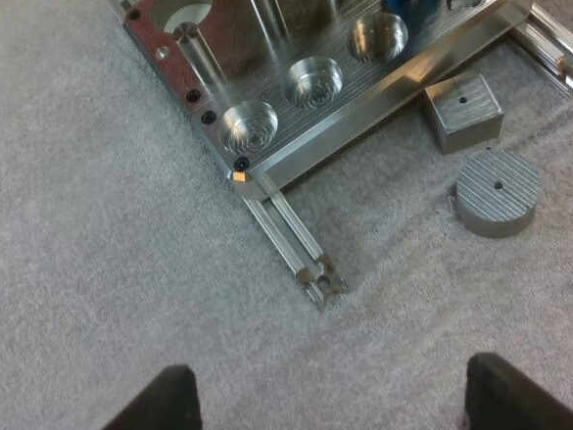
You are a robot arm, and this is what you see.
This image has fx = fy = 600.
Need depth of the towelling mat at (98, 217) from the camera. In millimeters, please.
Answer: 463 millimeters.
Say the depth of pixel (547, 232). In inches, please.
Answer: 14.8 inches.
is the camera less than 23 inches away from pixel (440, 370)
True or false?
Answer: True.
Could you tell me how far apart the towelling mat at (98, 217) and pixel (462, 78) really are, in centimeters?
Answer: 28.6 centimeters.
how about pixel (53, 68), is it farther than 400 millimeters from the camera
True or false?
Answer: True.
